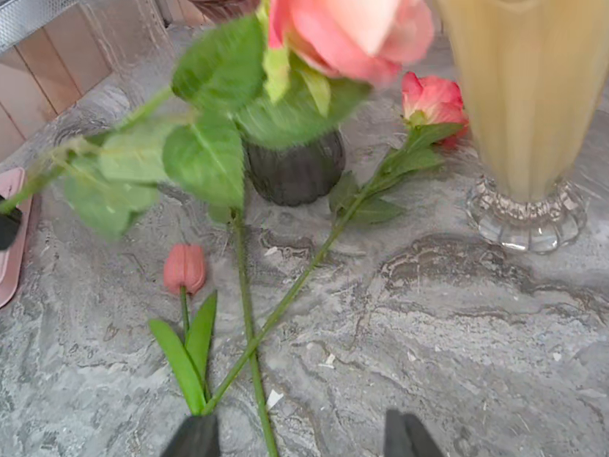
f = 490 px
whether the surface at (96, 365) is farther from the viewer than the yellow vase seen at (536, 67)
yep
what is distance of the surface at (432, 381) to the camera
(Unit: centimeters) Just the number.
35.6
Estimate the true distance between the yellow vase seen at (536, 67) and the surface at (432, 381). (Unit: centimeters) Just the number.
20.6
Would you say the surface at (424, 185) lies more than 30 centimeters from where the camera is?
yep
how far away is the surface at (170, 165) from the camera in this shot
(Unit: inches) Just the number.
8.1
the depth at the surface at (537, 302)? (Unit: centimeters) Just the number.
37.1
